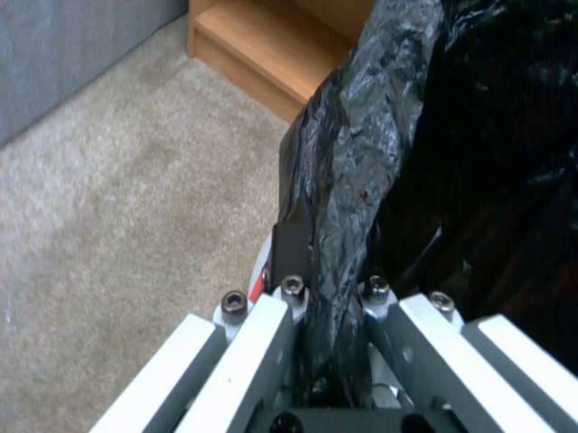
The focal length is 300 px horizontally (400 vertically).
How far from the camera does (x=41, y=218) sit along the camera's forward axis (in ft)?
1.214

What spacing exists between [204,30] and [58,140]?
0.303 metres

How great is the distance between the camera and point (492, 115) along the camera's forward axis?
0.179m

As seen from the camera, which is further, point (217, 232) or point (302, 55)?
point (302, 55)

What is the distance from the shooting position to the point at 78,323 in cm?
33.1

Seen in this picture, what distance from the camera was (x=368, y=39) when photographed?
0.116 metres

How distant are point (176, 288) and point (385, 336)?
1.123ft

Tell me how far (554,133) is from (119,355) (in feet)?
1.359

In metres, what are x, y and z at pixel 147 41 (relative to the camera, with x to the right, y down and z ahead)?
(-0.288, -0.267, 0.596)

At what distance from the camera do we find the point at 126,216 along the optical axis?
41.0 centimetres

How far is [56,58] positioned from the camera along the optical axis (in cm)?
41.4

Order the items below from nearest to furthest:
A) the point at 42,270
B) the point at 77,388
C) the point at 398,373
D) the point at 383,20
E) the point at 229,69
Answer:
the point at 398,373
the point at 383,20
the point at 77,388
the point at 42,270
the point at 229,69

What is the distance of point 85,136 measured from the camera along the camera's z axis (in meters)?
0.447

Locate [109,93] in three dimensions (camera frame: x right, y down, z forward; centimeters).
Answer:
(-30.8, -15.8, 50.2)

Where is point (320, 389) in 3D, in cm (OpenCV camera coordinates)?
(1.0, 4.1, 9.1)

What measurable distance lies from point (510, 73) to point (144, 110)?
51.9cm

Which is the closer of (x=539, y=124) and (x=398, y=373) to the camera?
(x=398, y=373)

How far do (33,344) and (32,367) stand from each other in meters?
0.018

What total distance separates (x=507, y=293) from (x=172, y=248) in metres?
0.376

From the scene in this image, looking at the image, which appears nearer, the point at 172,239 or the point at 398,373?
the point at 398,373

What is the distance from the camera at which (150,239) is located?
1.329 ft

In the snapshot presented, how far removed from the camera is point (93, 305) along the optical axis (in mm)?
344

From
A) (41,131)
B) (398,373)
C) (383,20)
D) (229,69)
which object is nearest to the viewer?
(398,373)
